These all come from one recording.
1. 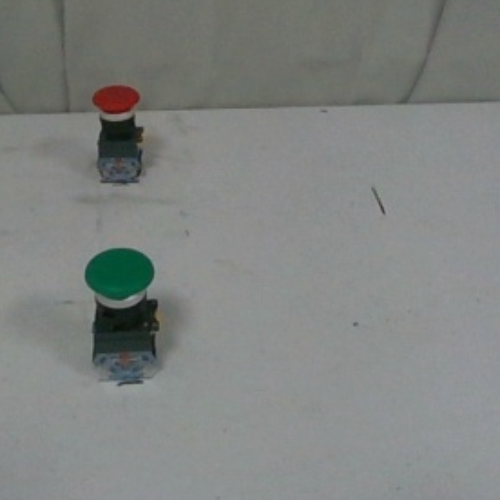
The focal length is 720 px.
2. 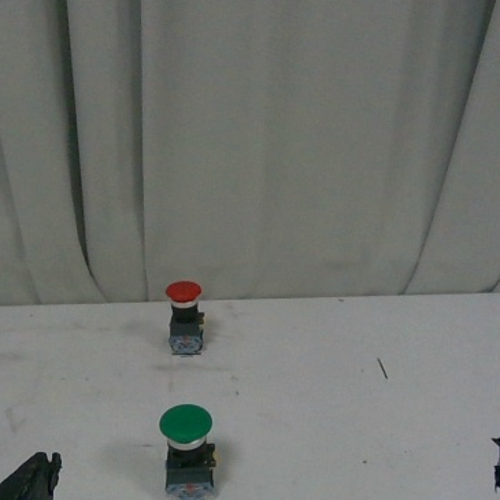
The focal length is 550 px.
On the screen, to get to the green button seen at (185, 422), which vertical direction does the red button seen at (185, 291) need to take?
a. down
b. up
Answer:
a.
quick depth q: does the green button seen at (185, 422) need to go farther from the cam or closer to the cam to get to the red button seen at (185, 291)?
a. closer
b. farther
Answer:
b.
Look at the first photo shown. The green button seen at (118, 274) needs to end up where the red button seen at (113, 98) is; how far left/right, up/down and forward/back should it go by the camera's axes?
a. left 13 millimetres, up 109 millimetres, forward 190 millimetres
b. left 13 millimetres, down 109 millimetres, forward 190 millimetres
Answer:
a.
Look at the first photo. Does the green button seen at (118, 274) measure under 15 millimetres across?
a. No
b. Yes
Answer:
a.
